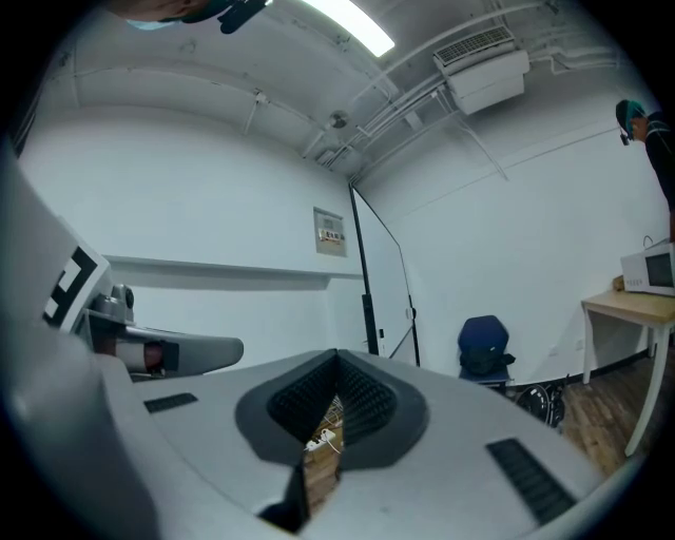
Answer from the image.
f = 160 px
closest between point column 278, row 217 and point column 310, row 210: Point column 278, row 217.
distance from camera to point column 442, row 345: 5ft.
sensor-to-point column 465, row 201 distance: 4ft.
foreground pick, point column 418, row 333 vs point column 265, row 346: Point column 265, row 346.
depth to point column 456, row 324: 4ft.
